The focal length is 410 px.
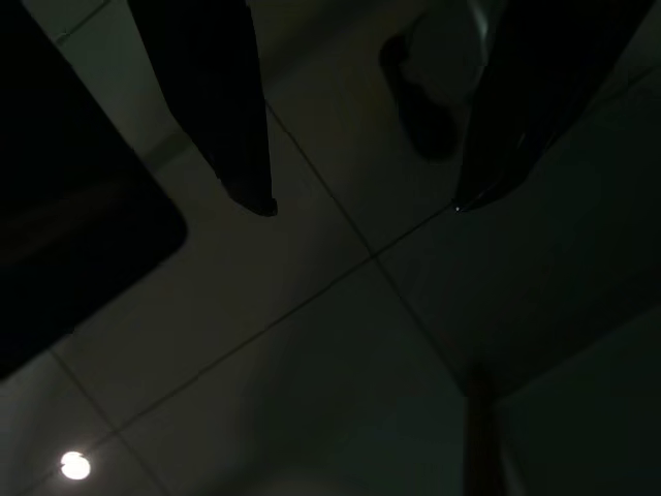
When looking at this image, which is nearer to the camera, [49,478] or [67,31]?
[67,31]

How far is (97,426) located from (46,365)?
152 mm

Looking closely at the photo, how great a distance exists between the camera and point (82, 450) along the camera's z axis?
2.666 ft

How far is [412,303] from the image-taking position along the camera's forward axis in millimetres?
695

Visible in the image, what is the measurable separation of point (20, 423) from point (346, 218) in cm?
76.2

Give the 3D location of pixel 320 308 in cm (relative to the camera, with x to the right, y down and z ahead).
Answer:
(-1.9, 9.2, 70.8)

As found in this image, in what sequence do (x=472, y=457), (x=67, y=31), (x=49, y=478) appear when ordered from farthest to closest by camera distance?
1. (x=49, y=478)
2. (x=67, y=31)
3. (x=472, y=457)

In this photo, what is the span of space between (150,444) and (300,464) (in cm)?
29.5

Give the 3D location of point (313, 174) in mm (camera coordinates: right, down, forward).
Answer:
(-29, -131, 666)

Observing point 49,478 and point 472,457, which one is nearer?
point 472,457

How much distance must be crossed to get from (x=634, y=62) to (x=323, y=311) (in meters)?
0.605

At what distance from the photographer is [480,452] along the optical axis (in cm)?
46.9

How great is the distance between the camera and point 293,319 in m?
0.717

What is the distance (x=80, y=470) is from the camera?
32.26 inches

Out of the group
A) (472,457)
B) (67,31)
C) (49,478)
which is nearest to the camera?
(472,457)

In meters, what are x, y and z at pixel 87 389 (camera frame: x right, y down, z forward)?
(-0.469, 0.258, 0.782)

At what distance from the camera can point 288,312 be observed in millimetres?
716

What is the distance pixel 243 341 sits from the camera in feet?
2.417

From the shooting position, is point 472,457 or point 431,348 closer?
point 472,457

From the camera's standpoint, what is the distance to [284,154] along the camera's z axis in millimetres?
664

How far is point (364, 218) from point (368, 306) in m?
0.149

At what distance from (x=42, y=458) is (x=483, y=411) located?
0.852 m

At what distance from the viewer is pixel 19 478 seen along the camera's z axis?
0.831m
